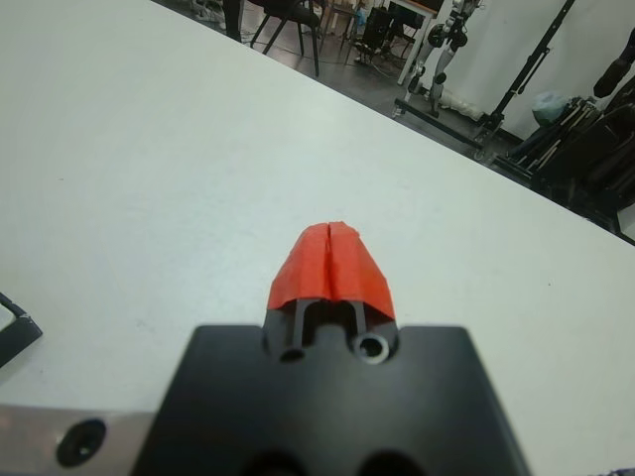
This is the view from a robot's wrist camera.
- What depth would a depth sensor at the camera report for the spot at (x=311, y=99)? Answer in a sentence.
- It's 47.9 centimetres away.
- depth from camera for the spot at (x=552, y=138)
Answer in a sentence.
- That's 239.1 centimetres.
- Which is the far one, the spot at (x=496, y=125) or the spot at (x=50, y=73)? Answer in a sentence.
- The spot at (x=496, y=125) is farther.
- Distance between the spot at (x=67, y=293) and the spot at (x=492, y=39) please
Tell me briefly.
- About 358.0 centimetres, straight-line.
- How far off is the spot at (x=614, y=363) from whoever took this picture? Tell me briefly.
- Depth: 26.7 centimetres.
- Estimate the camera's range to the spot at (x=67, y=293). Answer in a sentence.
- It's 17.4 centimetres away.
- distance camera the spot at (x=492, y=39)
Answer in a sentence.
- The camera is 264.4 centimetres from the spot at (x=492, y=39).
